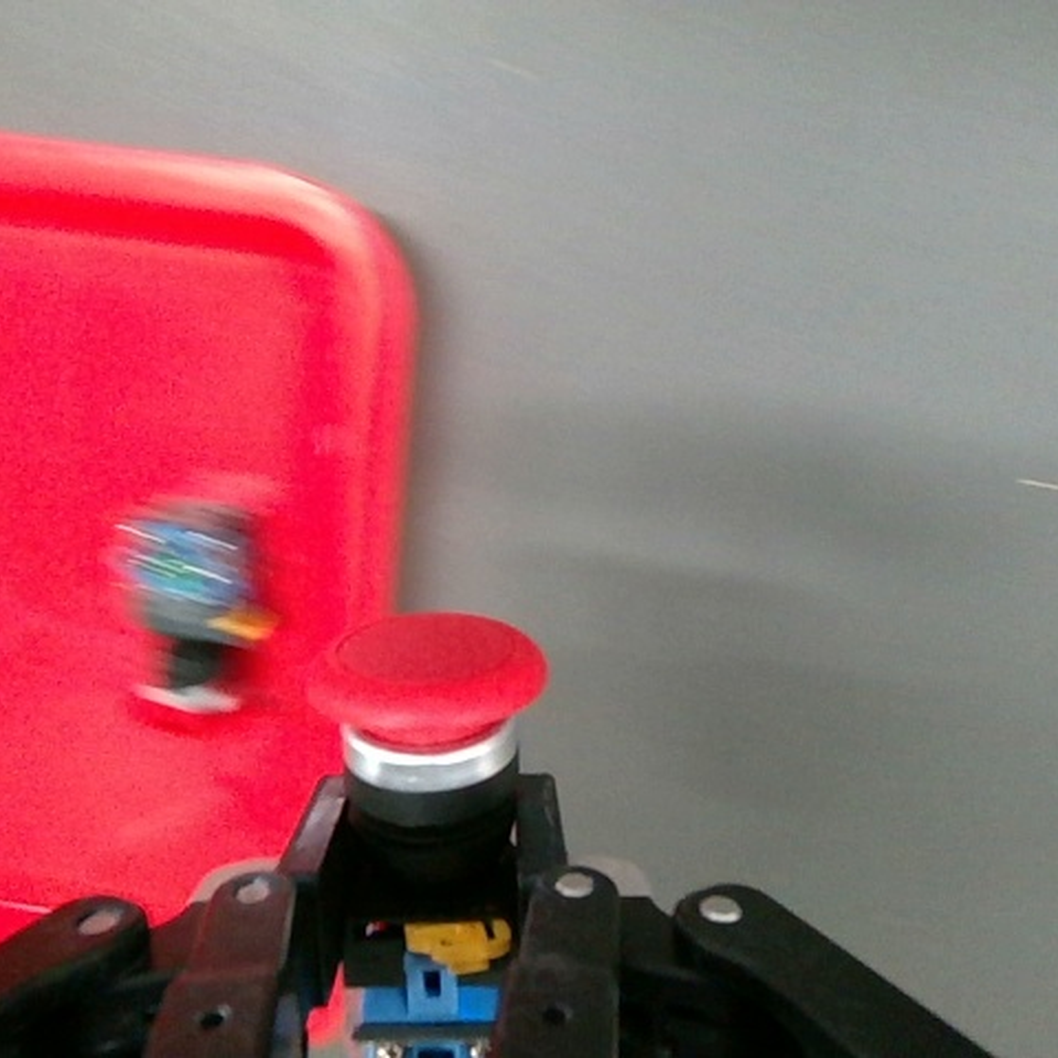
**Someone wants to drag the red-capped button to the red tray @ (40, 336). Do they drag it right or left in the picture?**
left

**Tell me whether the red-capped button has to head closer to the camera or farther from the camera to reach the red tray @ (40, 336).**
farther

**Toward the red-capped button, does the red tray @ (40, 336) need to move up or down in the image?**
down

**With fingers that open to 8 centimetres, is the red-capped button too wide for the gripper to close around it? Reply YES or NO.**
NO

